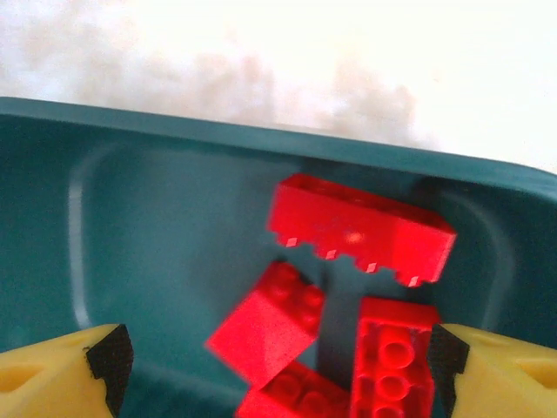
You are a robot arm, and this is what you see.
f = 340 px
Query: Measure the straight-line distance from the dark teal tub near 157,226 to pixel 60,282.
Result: About 6.7 cm
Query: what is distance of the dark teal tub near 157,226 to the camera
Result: About 18.0 cm
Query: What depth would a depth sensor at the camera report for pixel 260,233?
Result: About 16.6 cm
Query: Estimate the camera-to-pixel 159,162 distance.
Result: About 17.1 cm
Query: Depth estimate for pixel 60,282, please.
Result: About 19.0 cm
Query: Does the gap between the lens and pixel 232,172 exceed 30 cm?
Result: No
